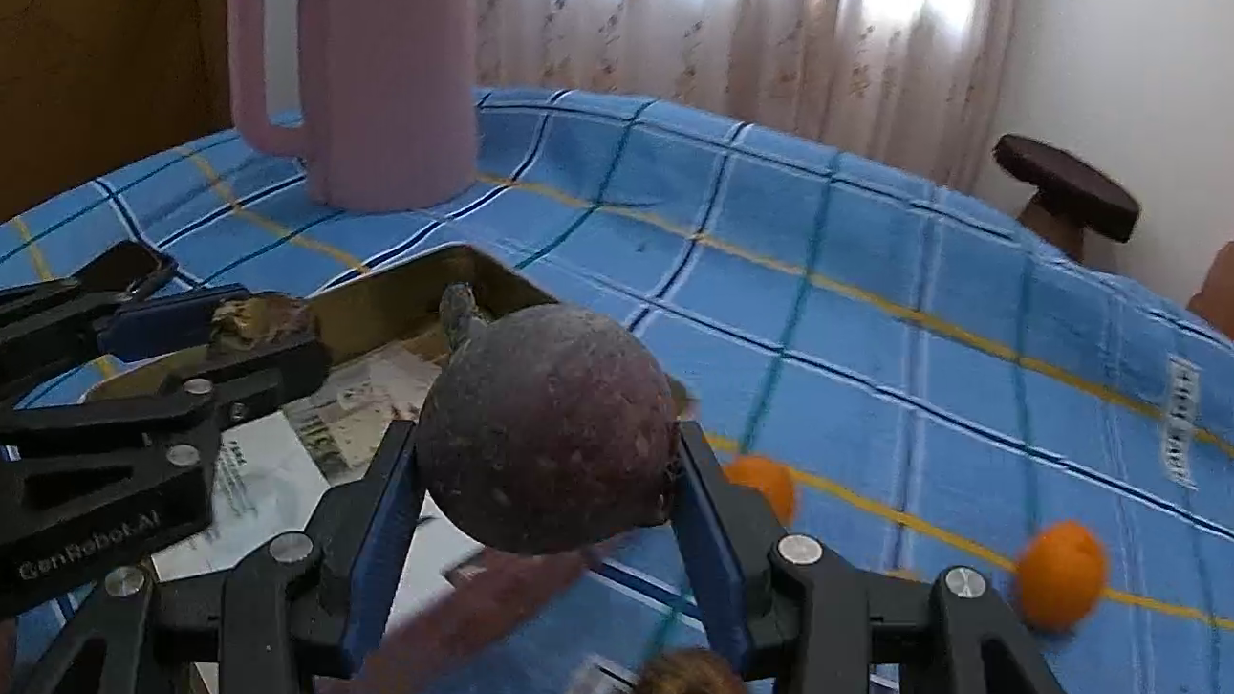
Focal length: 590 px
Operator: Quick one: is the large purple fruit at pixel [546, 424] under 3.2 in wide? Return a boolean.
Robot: true
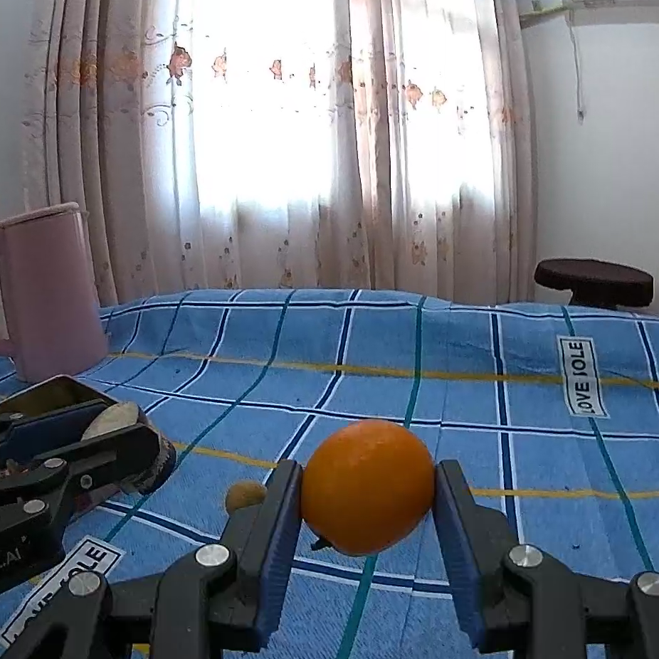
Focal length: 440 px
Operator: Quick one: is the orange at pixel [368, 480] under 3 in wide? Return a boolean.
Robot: true
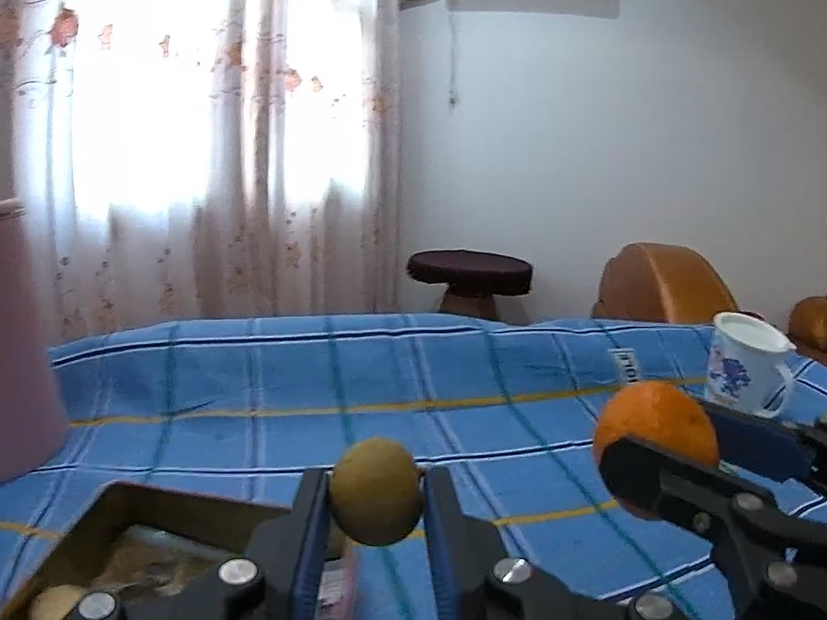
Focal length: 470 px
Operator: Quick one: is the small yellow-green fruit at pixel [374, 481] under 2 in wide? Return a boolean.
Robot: true
